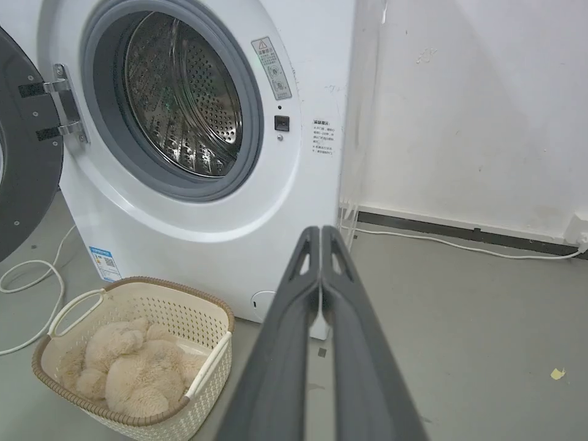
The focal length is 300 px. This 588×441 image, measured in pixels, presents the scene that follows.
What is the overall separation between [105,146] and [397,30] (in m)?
0.74

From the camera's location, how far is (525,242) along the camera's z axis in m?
0.90

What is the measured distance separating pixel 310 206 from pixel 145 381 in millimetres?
394

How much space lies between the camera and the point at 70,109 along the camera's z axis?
0.56 m

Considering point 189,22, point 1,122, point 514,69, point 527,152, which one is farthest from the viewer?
point 527,152

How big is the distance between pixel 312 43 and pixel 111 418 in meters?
0.55

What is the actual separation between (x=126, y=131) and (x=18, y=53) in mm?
186

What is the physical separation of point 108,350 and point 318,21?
1.996 feet

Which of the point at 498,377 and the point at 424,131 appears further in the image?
the point at 424,131

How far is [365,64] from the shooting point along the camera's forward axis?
0.49m

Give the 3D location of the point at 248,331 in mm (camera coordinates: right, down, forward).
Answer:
(-102, 251, 692)

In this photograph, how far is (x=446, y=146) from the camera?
2.781ft

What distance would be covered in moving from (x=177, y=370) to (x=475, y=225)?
0.92m

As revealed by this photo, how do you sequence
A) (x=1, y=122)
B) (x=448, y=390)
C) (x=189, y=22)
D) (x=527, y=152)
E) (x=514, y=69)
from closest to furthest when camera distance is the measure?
(x=189, y=22) < (x=1, y=122) < (x=448, y=390) < (x=514, y=69) < (x=527, y=152)

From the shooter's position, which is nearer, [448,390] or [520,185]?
[448,390]

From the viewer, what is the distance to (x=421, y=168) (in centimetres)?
90.2

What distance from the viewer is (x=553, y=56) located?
663 mm

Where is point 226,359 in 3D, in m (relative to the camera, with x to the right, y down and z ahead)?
(-0.116, 0.241, 0.531)

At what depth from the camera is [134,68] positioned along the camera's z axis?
559 mm

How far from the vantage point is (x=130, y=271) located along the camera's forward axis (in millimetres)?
740

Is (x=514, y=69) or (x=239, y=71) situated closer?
(x=239, y=71)

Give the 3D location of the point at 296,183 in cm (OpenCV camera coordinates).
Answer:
(0.4, -5.8, 46.4)

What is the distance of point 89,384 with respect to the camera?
0.51 m
